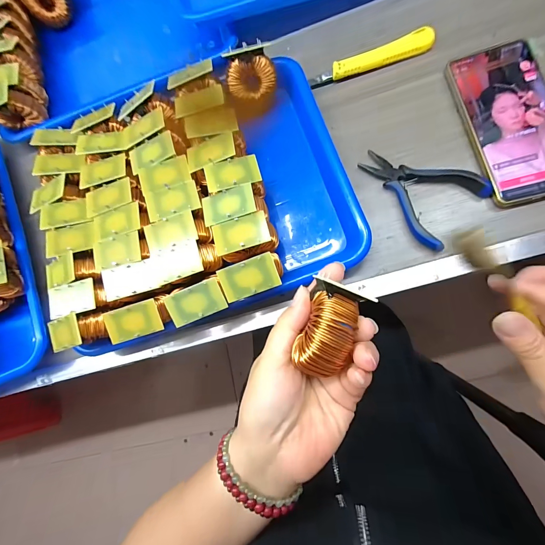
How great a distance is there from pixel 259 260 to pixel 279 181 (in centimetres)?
12.0

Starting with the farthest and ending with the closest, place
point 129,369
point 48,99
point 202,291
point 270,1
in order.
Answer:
point 129,369 > point 48,99 > point 270,1 > point 202,291

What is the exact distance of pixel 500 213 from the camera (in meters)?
0.27

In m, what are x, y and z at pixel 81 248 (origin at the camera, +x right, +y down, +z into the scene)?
(-0.188, -0.023, 0.277)

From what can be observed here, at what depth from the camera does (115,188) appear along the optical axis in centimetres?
28.5

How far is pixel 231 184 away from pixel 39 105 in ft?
1.01

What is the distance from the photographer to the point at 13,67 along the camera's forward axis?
0.34 metres

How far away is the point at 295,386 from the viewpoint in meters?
0.17

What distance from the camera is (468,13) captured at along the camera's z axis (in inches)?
12.04

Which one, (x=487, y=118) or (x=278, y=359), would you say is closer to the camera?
(x=278, y=359)

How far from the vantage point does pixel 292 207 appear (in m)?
0.31

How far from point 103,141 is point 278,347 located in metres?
0.28

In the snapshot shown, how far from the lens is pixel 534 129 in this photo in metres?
0.27

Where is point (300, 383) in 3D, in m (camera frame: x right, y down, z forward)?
(0.017, 0.068, 0.174)

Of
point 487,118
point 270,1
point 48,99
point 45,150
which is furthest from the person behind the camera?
point 48,99

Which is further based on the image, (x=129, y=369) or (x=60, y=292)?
(x=129, y=369)

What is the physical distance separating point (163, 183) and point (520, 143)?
345 mm

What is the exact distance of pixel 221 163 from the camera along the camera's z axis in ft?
0.87

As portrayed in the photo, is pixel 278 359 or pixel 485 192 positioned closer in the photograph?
pixel 278 359

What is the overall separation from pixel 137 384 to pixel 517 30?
5.523ft

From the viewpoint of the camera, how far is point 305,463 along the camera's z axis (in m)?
0.17

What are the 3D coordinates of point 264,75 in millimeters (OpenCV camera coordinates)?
(-9, -208, 298)

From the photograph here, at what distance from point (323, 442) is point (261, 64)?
1.124 ft
